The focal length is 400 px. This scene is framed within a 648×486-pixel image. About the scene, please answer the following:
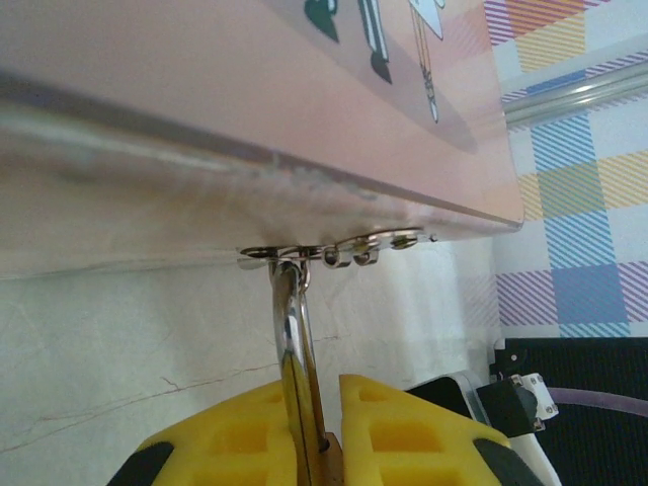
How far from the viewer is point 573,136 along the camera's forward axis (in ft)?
2.24

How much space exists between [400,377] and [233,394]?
0.507 ft

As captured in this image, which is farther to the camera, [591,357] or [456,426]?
[591,357]

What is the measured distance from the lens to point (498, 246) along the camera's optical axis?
0.70 m

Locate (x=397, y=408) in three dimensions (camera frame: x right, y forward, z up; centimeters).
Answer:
(1.4, 7.2, -3.0)

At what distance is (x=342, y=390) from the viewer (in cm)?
8.0

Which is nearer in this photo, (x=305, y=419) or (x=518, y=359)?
(x=305, y=419)

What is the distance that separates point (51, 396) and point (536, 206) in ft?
2.44

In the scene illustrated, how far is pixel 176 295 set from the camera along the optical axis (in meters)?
0.12

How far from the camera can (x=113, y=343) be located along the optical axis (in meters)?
0.11

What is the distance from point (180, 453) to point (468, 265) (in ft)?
1.51

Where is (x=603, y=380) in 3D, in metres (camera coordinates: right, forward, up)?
(0.303, 0.418, -0.144)

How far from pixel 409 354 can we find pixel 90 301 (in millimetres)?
226

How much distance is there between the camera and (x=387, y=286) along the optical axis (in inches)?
10.38

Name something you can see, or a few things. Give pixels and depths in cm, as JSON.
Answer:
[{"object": "silver shackle", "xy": [291, 328], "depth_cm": 7.7}]

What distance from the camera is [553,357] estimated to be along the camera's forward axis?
0.45 meters

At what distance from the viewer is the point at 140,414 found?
0.361 feet

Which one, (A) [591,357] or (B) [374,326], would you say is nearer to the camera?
(B) [374,326]
